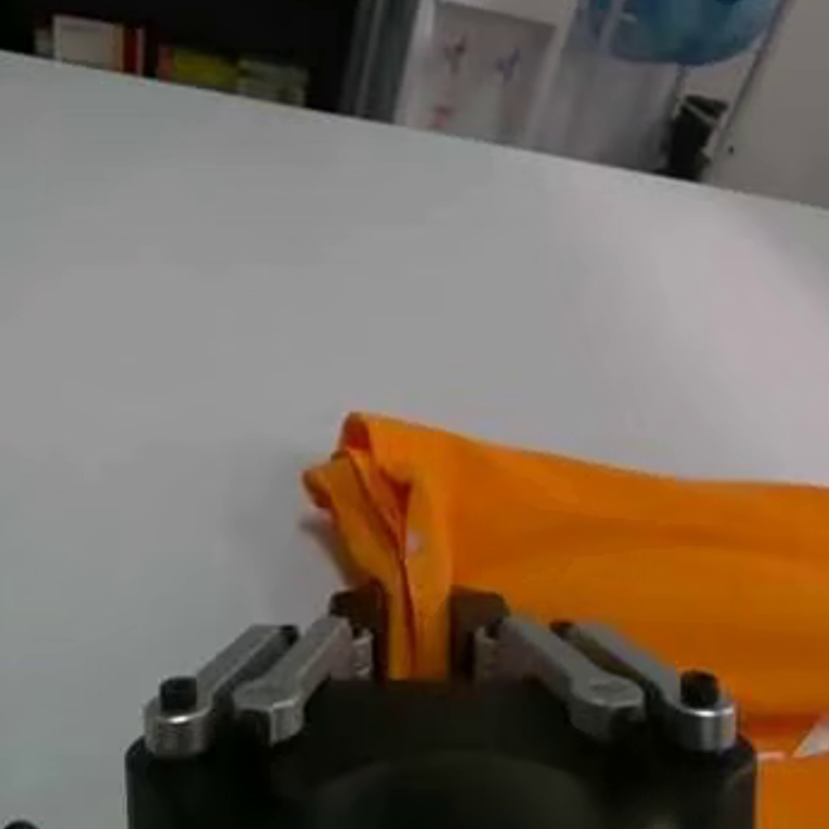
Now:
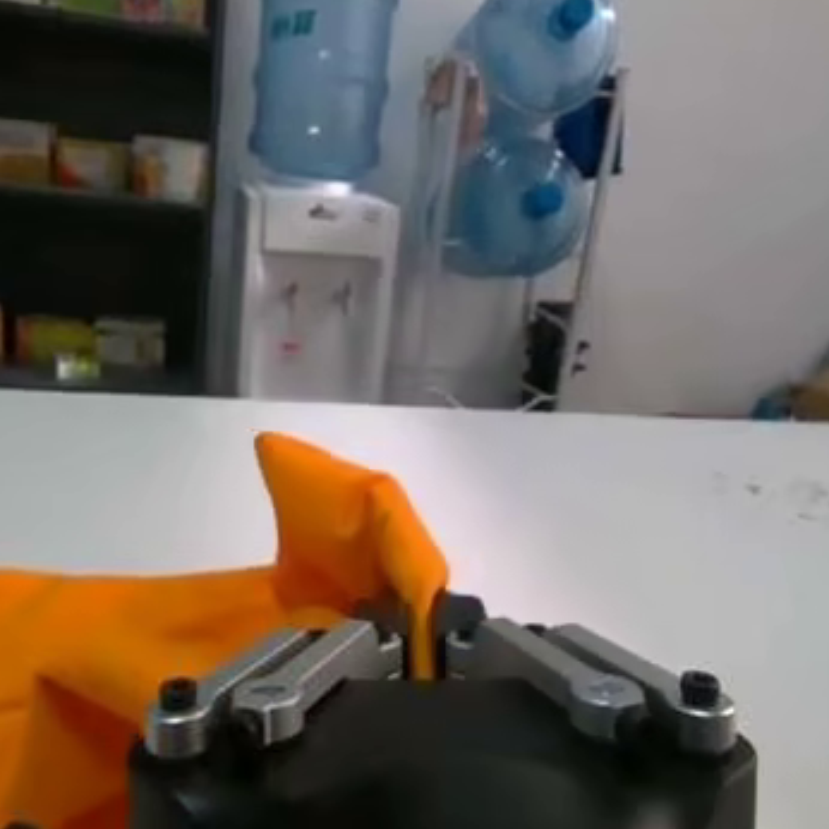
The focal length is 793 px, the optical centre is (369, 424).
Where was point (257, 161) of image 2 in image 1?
out of view
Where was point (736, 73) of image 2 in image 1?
out of view
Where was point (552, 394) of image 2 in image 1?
hidden
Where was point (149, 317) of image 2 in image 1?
[294, 63]
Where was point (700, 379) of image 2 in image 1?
[827, 202]
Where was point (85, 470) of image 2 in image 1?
[461, 201]
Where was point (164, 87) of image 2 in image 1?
out of view
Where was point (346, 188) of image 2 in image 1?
out of view
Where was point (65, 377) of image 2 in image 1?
hidden
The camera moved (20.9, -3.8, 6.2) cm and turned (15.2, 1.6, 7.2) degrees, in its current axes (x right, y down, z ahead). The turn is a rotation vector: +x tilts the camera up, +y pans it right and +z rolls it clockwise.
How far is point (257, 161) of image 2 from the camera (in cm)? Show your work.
Same point in image 1: out of view, so can't triangulate
Depth by eye: about 158.3 cm
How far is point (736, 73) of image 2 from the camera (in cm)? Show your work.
Same point in image 1: out of view, so can't triangulate
Depth by eye: about 189.3 cm
